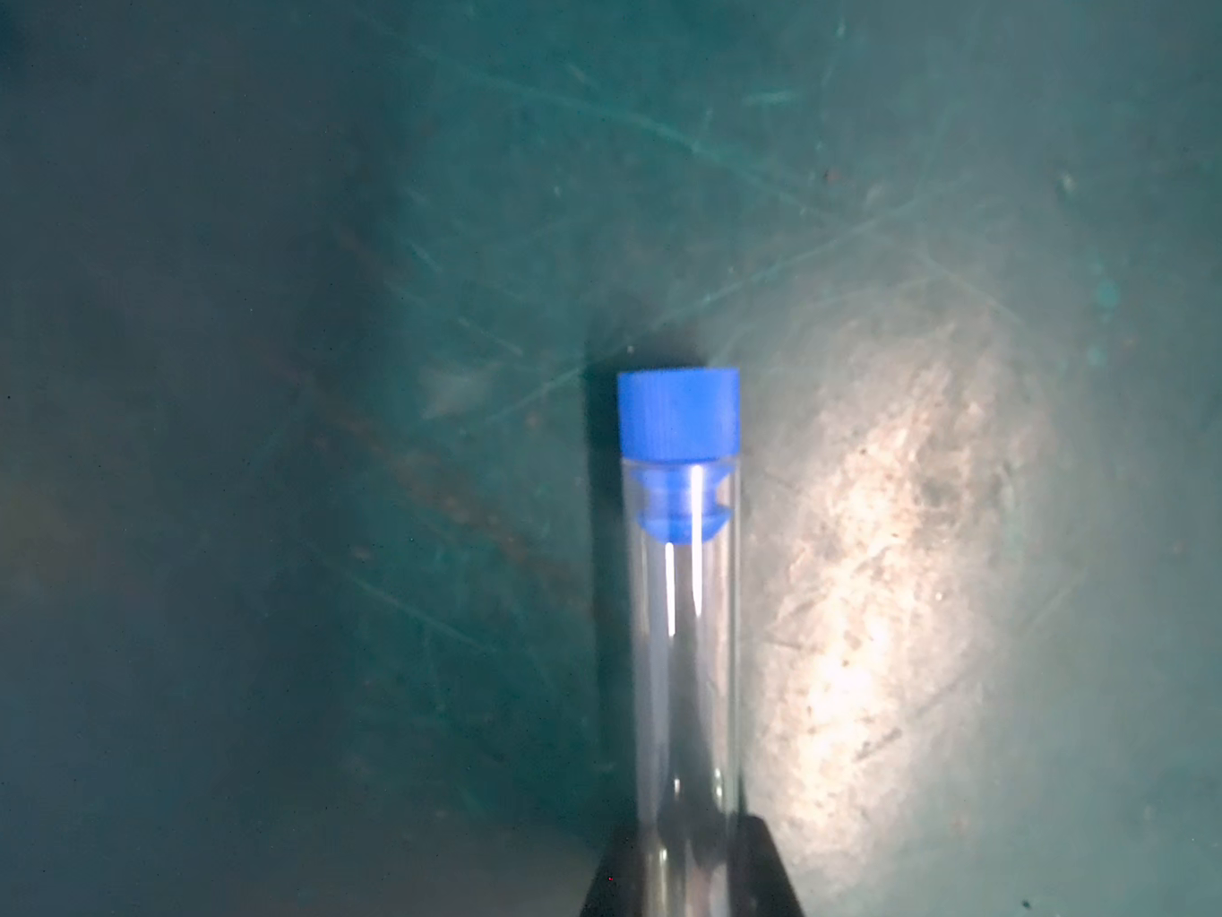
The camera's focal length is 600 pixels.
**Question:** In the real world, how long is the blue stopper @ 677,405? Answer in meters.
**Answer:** 0.015

